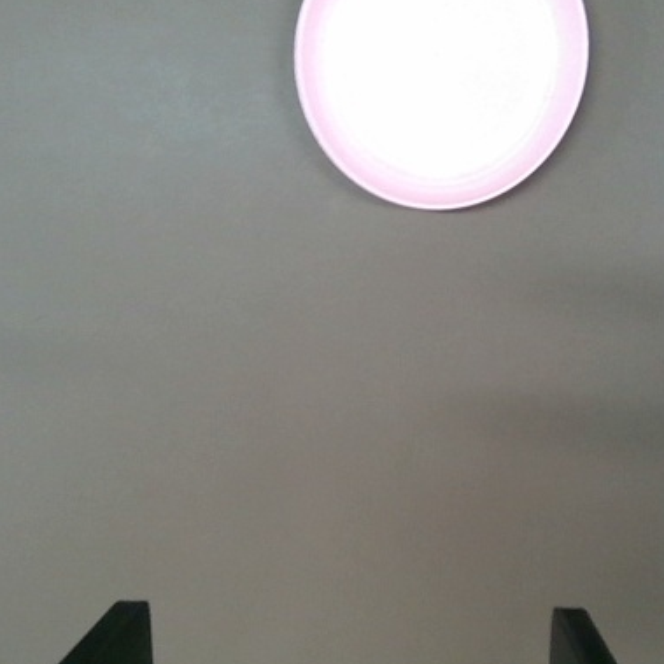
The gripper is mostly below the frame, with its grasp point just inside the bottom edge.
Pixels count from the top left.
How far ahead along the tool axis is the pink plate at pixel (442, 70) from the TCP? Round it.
34 centimetres
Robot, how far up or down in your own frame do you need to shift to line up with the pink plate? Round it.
Up 26 centimetres
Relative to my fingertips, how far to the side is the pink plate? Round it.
Right 4 centimetres
